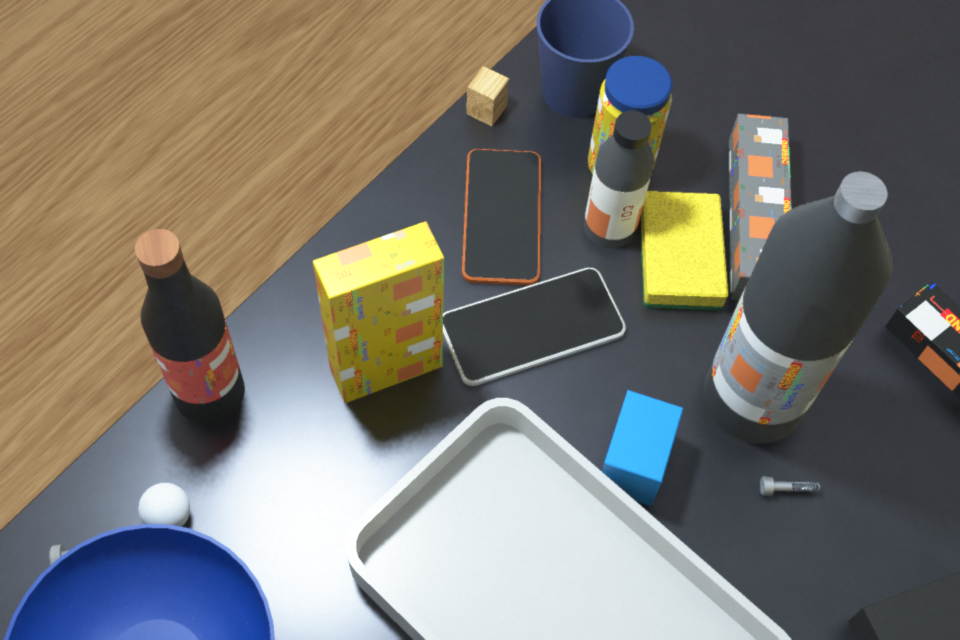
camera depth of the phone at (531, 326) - 109.0 cm
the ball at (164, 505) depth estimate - 96.8 cm
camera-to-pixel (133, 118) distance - 219.1 cm
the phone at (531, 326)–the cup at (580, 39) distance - 30.6 cm
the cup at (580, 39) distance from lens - 120.8 cm
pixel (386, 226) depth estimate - 114.4 cm
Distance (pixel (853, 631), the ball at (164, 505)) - 54.8 cm
